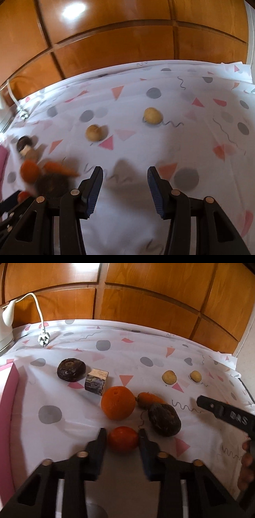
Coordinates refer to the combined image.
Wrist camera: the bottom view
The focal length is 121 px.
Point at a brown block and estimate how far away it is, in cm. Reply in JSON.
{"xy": [96, 381], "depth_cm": 14.4}
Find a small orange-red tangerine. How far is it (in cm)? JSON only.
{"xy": [123, 439], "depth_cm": 10.5}
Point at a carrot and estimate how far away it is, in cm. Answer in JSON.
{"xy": [150, 399], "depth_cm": 15.7}
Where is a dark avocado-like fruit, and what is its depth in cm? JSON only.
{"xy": [164, 420], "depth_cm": 12.7}
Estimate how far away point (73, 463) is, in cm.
6.6
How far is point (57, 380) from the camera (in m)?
0.16
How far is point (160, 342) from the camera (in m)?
0.34
